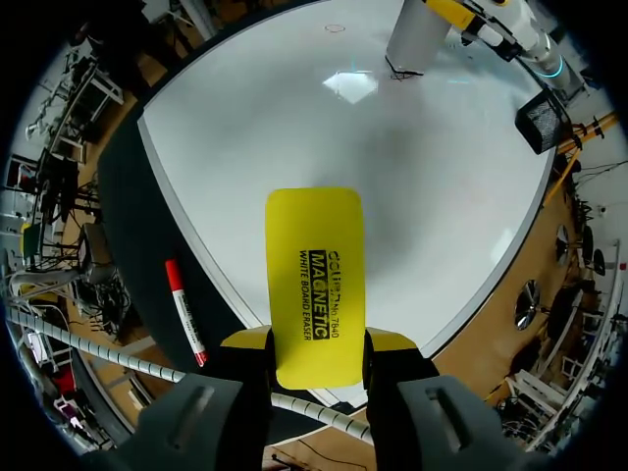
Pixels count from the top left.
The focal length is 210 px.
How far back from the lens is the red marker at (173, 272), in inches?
7.8in
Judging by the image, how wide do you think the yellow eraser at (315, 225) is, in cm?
4.3cm
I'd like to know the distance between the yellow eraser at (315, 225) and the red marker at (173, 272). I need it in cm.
20.6cm
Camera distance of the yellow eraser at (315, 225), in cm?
9.4cm
